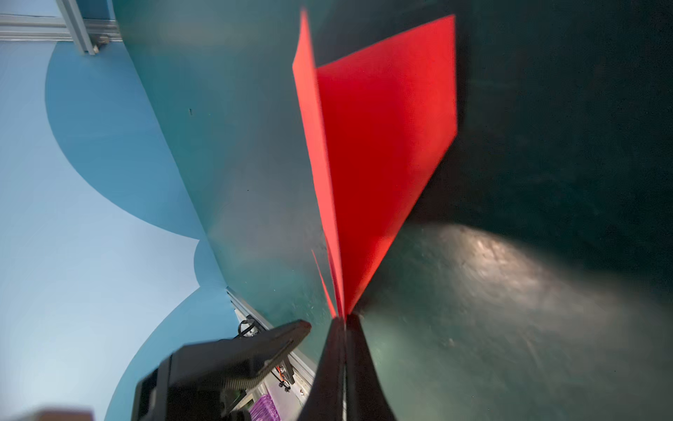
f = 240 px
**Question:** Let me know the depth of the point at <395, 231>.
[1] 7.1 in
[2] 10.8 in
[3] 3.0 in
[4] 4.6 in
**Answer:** 4

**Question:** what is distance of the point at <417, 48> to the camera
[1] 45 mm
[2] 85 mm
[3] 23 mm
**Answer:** 2

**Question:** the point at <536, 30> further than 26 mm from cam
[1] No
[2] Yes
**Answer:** 2

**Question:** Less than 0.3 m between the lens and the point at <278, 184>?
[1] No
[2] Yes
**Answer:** 2

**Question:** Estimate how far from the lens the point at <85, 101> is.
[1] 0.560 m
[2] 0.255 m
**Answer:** 1

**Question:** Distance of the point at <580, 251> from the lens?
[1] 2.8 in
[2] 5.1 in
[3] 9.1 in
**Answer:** 1

